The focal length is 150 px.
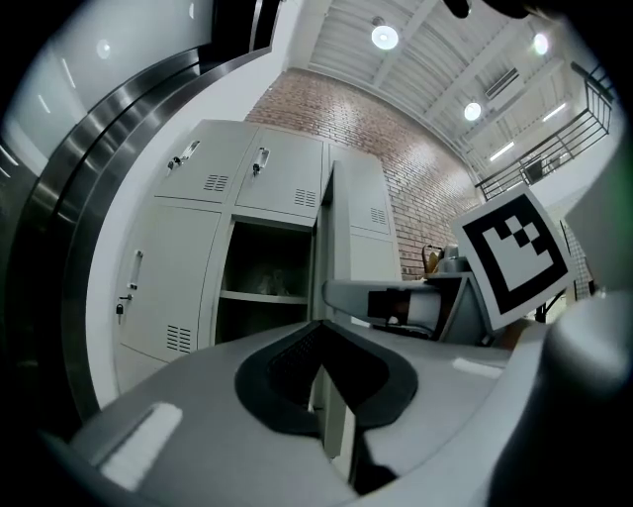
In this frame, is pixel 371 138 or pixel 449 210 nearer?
pixel 371 138

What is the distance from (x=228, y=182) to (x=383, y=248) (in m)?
0.566

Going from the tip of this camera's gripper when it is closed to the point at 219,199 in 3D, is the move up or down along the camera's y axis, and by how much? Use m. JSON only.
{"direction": "up", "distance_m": 0.207}

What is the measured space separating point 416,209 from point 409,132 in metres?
2.199

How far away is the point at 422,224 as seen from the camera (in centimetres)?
131.5

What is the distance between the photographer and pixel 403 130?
2.055 meters

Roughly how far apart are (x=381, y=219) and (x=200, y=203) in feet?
2.048

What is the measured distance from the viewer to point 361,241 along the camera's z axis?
19.31 inches

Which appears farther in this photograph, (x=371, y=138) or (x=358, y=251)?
(x=371, y=138)

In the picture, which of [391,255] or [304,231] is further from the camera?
[391,255]

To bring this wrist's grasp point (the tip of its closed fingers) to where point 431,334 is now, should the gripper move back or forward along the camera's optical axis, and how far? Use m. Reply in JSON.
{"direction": "back", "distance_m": 0.027}

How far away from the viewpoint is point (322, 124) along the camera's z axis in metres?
1.318

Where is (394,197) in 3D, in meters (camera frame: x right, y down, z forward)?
(0.728, -0.508, 1.275)

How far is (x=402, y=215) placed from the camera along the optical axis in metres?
1.237

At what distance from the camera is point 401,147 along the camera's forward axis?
1.729 metres

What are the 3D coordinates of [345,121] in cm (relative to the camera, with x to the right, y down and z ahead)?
(35.2, -160.7, 148.2)

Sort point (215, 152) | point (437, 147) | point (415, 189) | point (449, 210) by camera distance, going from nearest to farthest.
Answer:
point (215, 152) < point (415, 189) < point (449, 210) < point (437, 147)

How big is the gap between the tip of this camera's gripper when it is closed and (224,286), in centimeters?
35.3

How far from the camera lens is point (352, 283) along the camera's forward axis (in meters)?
0.121

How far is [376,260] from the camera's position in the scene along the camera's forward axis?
1.598ft

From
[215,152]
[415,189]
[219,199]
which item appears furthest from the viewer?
[415,189]

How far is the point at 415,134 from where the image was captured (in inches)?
89.16

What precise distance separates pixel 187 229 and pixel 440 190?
2.732 m

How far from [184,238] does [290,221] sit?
303mm

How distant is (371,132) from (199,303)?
7.702ft

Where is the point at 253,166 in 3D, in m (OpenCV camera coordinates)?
(-0.201, -0.268, 0.416)

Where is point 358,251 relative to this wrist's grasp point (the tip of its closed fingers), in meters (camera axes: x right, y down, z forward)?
(0.127, -0.054, 0.365)
